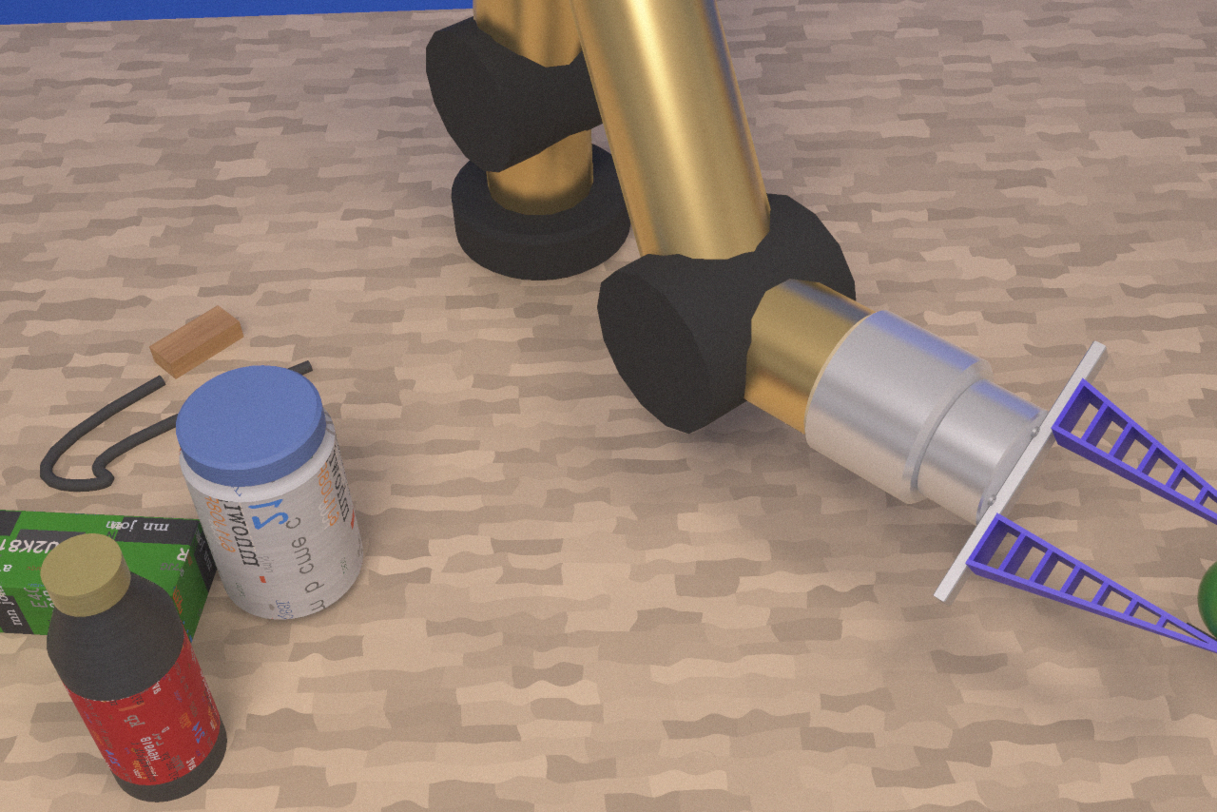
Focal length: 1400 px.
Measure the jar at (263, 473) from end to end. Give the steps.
Real span ≈ 12.3 cm
Edge pixels: (237, 368), (299, 616)
Span in pixels = √((299 − 237)² + (616 − 368)²) = 256 px
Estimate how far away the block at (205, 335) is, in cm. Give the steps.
Real span ≈ 5.1 cm
Edge pixels: (159, 364), (235, 318)
Span in pixels = √((235 − 159)² + (364 − 318)²) = 89 px
Depth = focal length × real span / span in pixels = 1400 × 5.1 / 89 = 80.2 cm
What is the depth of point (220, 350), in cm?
81.1
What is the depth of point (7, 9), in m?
1.140
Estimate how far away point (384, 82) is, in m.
1.006
